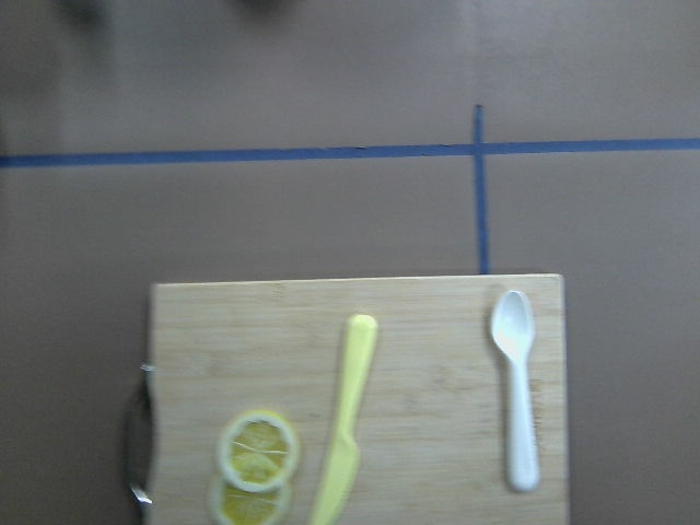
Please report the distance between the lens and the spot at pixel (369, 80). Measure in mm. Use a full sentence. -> Relative to the camera, the spot at pixel (369, 80) sits at a depth of 435 mm.
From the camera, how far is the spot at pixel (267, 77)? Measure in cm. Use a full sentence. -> Along the camera's viewing axis, the spot at pixel (267, 77) is 42.8 cm out.
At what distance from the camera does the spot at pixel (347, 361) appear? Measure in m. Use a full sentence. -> The distance between the lens and the spot at pixel (347, 361) is 0.400 m.
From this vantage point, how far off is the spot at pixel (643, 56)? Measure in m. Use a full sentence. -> From where the picture was taken, the spot at pixel (643, 56) is about 0.459 m away.
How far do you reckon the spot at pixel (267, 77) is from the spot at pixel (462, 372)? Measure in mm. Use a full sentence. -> The Euclidean distance from the spot at pixel (267, 77) to the spot at pixel (462, 372) measures 293 mm.
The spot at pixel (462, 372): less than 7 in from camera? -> no
